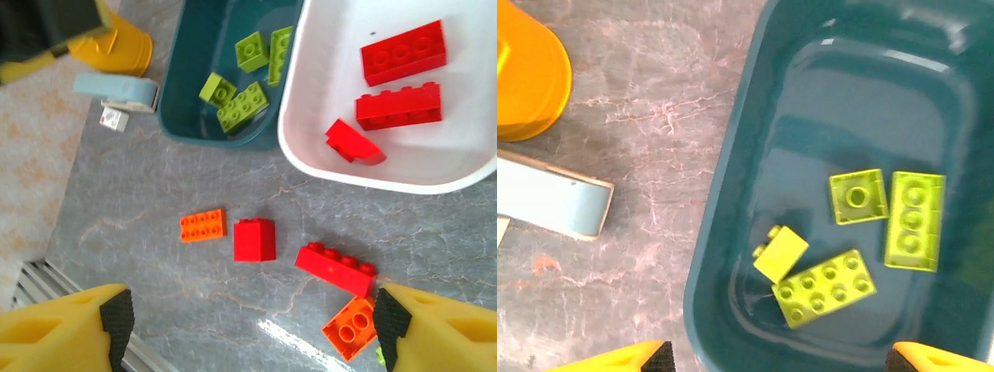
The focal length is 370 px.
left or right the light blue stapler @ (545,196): left
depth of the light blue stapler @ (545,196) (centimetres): 21.7
